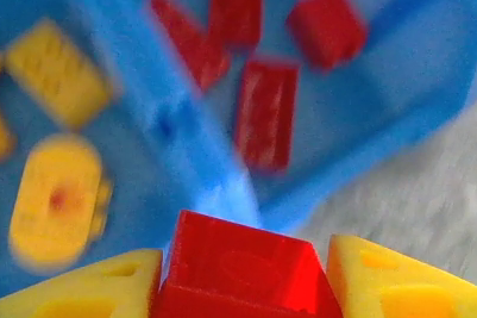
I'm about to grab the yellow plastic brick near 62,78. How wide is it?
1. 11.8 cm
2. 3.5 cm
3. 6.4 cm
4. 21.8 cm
2.
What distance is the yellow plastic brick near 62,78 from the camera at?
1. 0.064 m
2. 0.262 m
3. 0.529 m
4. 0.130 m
2.
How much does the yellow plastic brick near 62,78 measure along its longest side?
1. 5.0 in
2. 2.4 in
2.
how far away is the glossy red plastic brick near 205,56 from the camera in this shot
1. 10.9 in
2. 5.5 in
1.
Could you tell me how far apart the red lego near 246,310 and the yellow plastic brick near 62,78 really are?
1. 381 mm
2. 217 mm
2.
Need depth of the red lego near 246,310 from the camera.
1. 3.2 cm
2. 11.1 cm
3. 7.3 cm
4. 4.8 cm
3.
